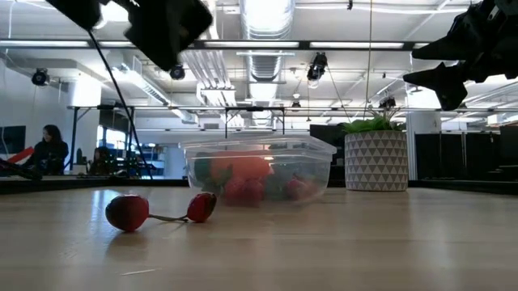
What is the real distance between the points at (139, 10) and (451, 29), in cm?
47.1
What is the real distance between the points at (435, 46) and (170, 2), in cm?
36.3
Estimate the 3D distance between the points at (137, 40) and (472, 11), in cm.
46.8
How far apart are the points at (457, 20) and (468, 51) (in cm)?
10.6
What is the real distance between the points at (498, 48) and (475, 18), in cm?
6.6
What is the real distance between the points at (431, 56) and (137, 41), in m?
0.38
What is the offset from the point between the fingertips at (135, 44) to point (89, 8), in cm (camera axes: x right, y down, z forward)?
-1.0, -0.8, -2.6
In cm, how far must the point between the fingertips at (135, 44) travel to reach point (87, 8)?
2.9
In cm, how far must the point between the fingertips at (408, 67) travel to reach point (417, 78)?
2.9
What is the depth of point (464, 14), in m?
0.40
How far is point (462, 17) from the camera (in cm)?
40.1
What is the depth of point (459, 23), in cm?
41.3
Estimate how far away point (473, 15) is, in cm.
39.4
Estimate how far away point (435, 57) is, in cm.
37.1
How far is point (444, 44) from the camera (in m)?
0.37
